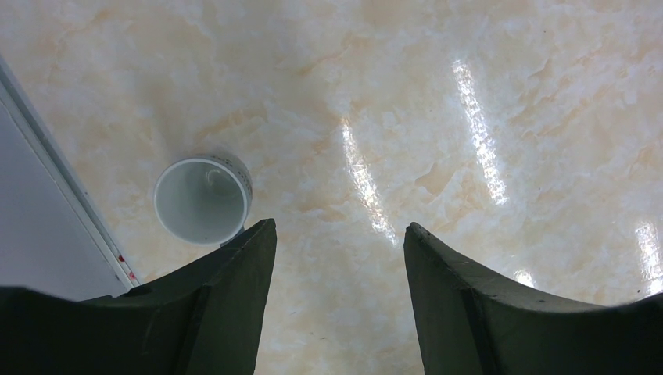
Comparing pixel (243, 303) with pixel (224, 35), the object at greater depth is pixel (224, 35).
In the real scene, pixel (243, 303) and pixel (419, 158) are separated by 274 millimeters, point to point.
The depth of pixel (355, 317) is 382 millimeters.
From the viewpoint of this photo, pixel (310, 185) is 341 millimeters away.
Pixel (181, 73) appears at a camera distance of 307 millimeters.
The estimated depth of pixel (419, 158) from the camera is 342 millimeters.
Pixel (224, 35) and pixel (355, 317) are 319 millimeters apart.
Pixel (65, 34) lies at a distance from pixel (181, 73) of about 102 millimeters.
